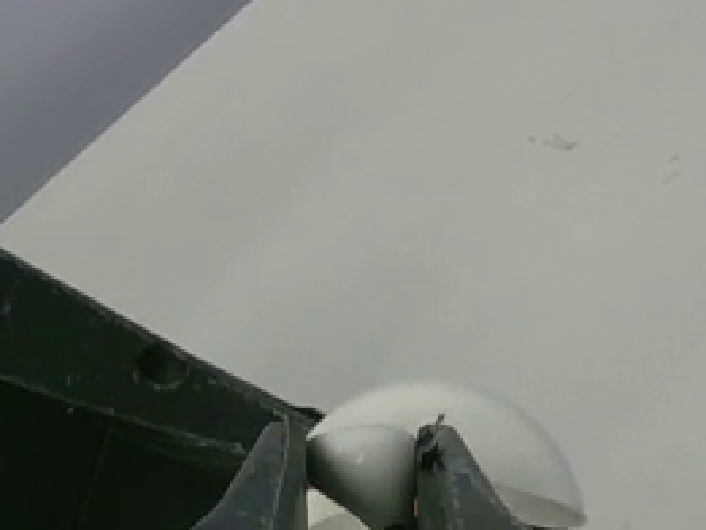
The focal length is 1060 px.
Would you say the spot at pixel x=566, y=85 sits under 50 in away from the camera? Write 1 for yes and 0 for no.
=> 1
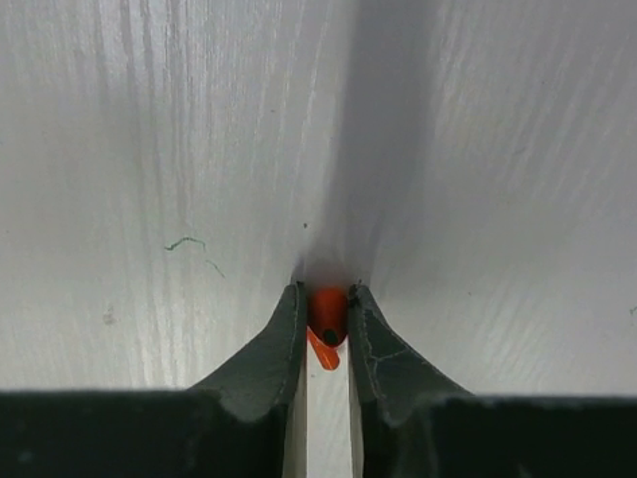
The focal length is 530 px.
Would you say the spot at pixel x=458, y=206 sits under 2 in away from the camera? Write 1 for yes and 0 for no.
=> 0
